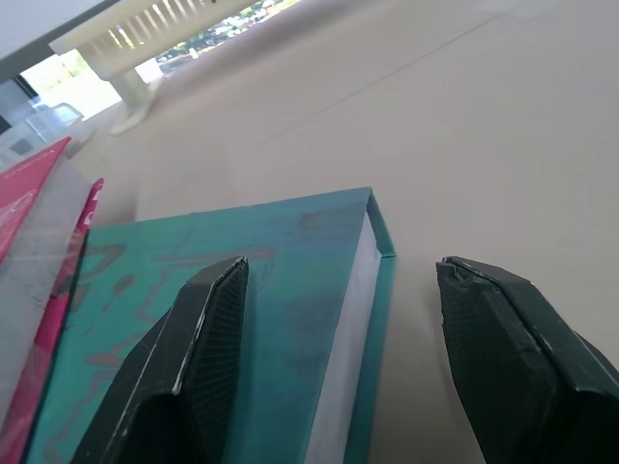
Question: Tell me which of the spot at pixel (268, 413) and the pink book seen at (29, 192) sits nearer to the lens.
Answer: the spot at pixel (268, 413)

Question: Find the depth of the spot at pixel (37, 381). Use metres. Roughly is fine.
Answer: approx. 0.12 m

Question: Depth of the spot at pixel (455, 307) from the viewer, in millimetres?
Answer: approx. 88 mm

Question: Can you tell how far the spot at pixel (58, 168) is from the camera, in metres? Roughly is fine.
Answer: approx. 0.20 m

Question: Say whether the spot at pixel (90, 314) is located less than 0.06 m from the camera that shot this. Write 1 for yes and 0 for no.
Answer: 0

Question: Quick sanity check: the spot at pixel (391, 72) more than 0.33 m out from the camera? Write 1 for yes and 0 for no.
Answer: 0

